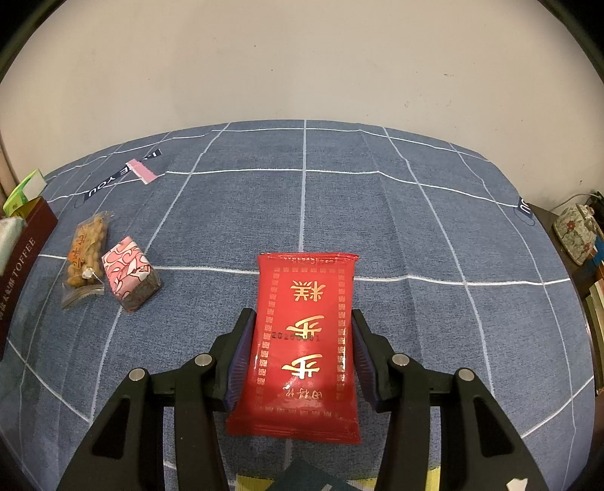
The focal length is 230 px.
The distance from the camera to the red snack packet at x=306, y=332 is 4.1 inches.
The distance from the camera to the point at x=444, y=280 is 5.6 inches.
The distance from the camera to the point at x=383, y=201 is 7.7 inches.
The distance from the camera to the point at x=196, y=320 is 4.9 inches.
